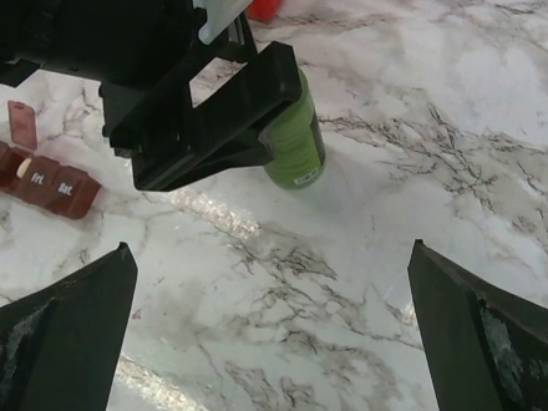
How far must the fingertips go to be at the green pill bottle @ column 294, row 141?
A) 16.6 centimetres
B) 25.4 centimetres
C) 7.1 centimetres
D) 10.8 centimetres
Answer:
A)
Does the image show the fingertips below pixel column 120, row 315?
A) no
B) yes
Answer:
A)
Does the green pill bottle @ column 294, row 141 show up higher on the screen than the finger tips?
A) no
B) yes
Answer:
B)
